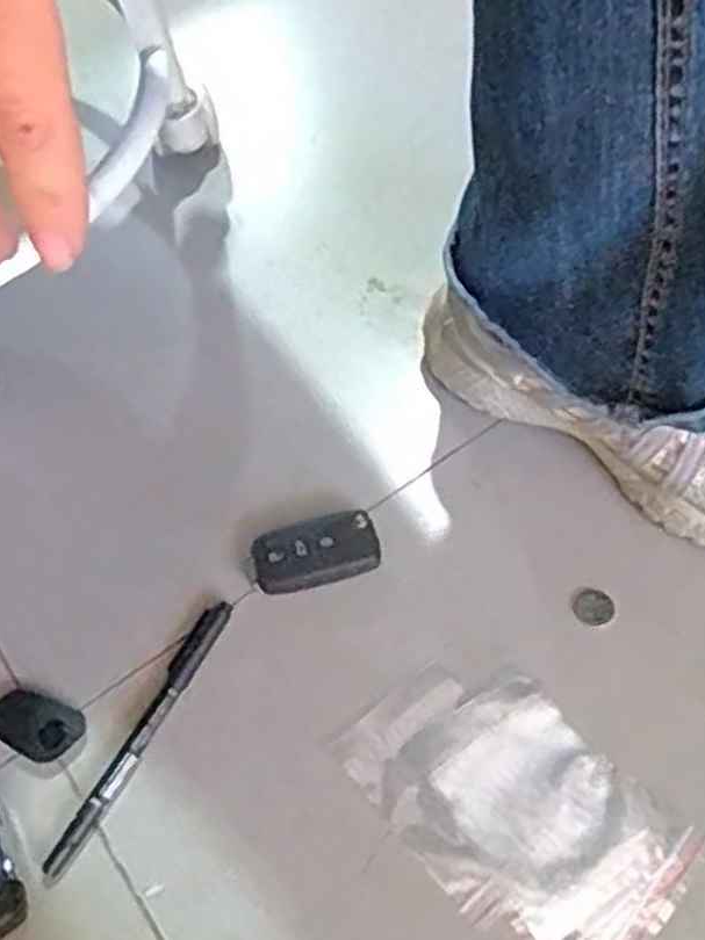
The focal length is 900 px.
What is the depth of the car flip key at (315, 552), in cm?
46.7
